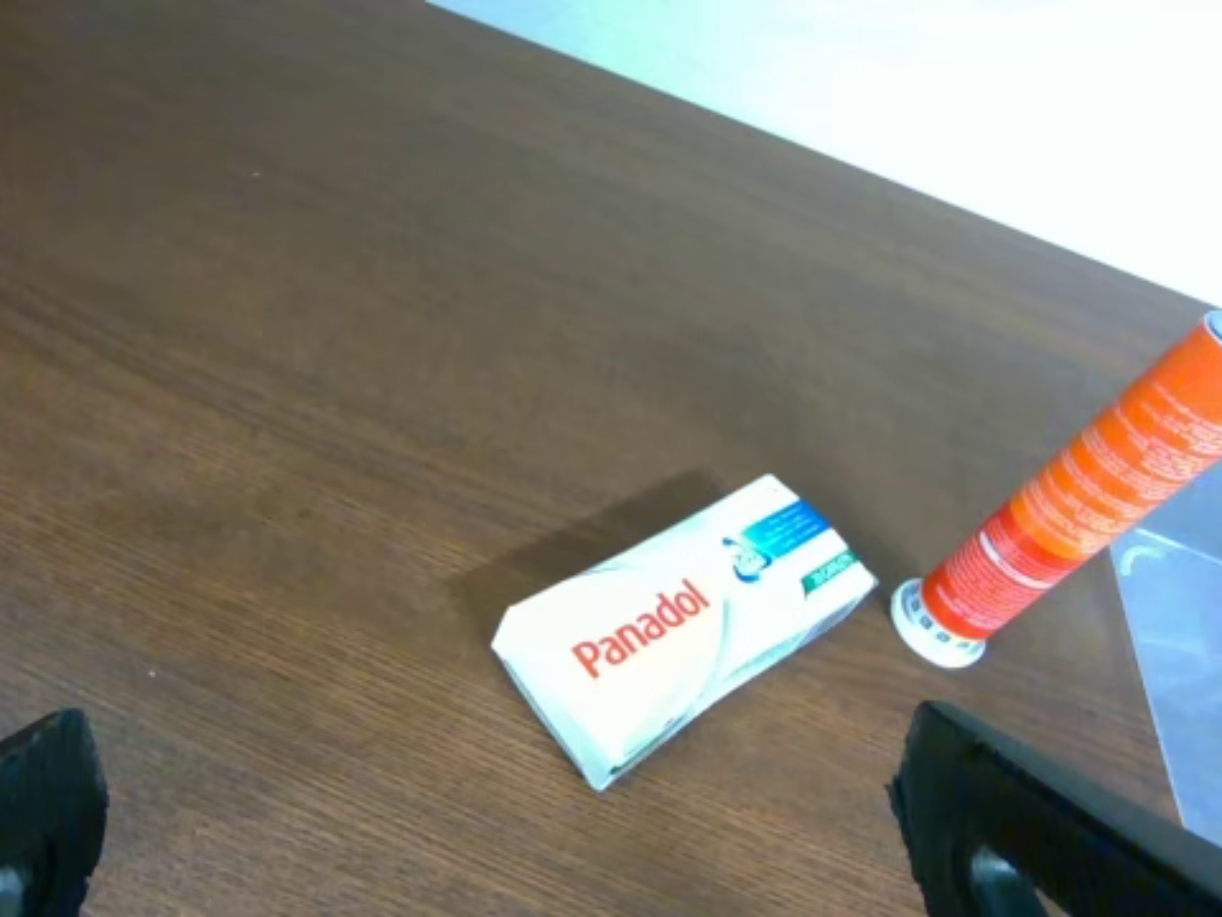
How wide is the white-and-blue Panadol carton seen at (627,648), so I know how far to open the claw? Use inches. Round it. Close to 2in.
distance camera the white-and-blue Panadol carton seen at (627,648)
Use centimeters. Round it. 23cm.
